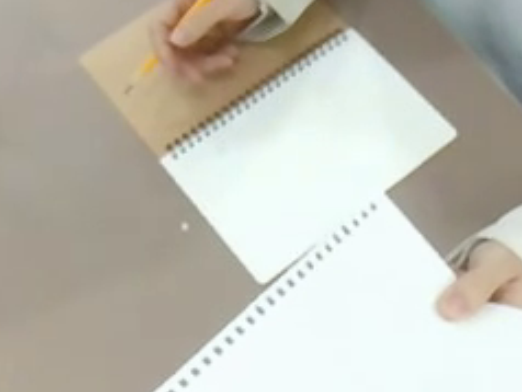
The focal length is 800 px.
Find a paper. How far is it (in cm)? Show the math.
Location: (338, 125)
Endpoints: (209, 222), (401, 76)
Size in the image = √((401 - 209)² + (222 - 76)²) = 241 px
Actual size ≈ 20.7 cm
Depth = focal length × actual size / size in the image = 800 × 20.7 / 241 = 68.7 cm
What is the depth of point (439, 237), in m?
0.62
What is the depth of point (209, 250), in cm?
62.5
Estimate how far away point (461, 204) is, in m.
0.63
